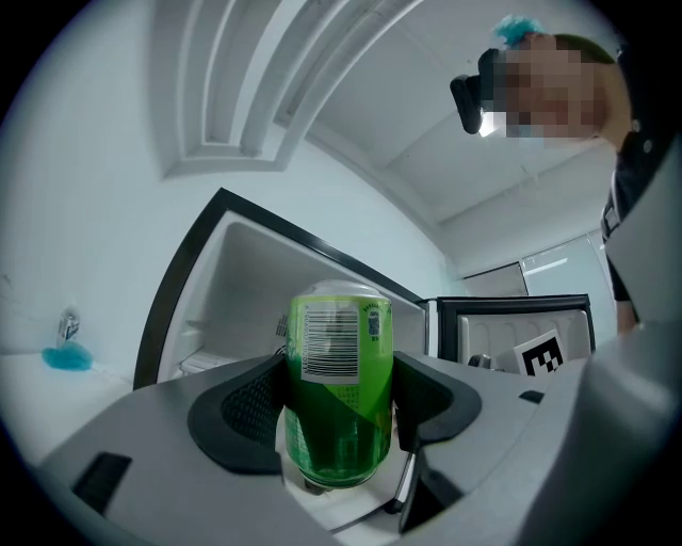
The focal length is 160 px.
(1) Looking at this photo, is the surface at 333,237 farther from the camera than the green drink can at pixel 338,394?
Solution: Yes
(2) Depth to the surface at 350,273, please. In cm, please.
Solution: Approx. 21.6 cm
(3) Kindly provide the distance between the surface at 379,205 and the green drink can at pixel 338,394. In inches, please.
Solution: Approx. 60.1 in
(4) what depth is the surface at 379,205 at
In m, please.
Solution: Approx. 1.388 m
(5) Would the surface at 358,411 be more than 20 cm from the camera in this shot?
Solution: No
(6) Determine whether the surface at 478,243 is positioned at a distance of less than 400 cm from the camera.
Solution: Yes
